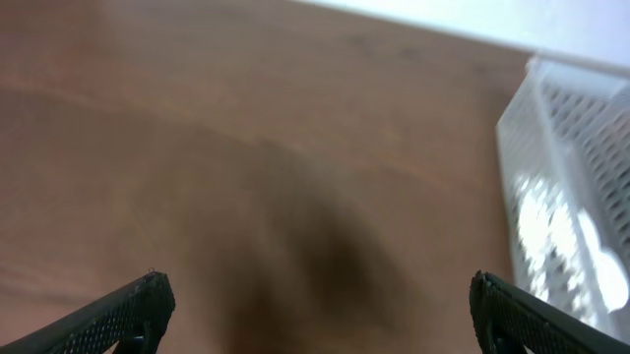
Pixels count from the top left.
Q1. Should you shift left or right to be lined up with the white container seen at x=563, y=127?
A1. right

Q2. Please estimate how far the white container lies ahead of the gripper tips along its pointing axis. (in centimeters)
A2. 30.7

